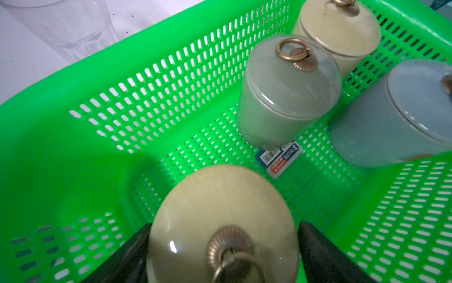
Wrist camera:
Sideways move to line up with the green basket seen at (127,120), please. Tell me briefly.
Around 9 centimetres to the left.
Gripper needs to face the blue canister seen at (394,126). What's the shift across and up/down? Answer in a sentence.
The offset is 14 centimetres to the right and 4 centimetres up.
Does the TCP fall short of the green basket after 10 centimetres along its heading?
no
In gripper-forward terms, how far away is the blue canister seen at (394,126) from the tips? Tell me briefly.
Still 6 centimetres.
